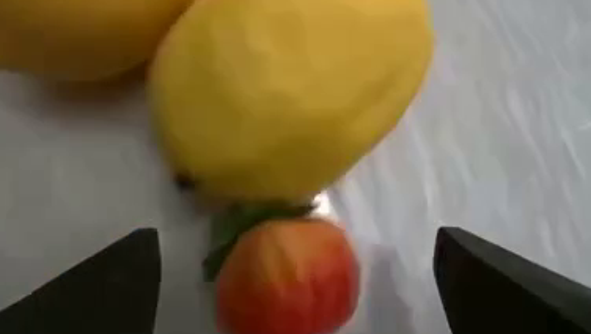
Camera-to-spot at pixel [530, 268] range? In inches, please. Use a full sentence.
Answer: The spot at pixel [530, 268] has a depth from the camera of 3.5 inches.
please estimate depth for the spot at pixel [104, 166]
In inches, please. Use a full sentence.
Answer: From the lens, the spot at pixel [104, 166] is about 5.0 inches away.
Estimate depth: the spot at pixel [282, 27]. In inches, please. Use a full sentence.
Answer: The distance between the lens and the spot at pixel [282, 27] is 3.6 inches.
